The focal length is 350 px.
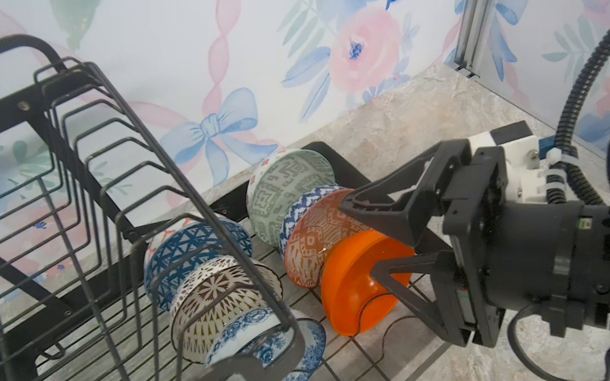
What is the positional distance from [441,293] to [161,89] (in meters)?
0.402

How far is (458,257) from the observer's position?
16.6 cm

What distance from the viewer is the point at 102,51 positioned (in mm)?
408

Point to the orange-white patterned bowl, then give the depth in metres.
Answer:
(320, 241), 0.335 metres

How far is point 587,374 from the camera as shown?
12.10 inches

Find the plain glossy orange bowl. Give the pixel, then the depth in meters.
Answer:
(355, 291), 0.336 meters

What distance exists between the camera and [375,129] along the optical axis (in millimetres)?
584

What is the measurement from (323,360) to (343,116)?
391 millimetres

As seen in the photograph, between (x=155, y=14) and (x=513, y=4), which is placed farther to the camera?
(x=513, y=4)

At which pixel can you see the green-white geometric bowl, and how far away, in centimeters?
[282, 190], 38.3 centimeters

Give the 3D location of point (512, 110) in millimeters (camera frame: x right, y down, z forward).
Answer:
(346, -121, 572)

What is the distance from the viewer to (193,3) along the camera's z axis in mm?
431

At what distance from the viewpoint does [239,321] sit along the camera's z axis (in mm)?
281

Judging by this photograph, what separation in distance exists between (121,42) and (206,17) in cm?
9.7

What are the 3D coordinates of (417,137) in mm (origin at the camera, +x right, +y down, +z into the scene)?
(182, -75, 560)

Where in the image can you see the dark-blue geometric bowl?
(194,254)

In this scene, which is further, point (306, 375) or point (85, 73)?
point (306, 375)

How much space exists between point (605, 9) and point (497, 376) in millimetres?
502

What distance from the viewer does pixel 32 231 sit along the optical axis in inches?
18.07

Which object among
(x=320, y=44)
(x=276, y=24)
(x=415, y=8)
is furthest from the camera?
(x=415, y=8)

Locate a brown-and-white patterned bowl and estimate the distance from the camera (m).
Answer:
[225, 305], 0.312 m

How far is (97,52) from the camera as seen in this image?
0.406 m
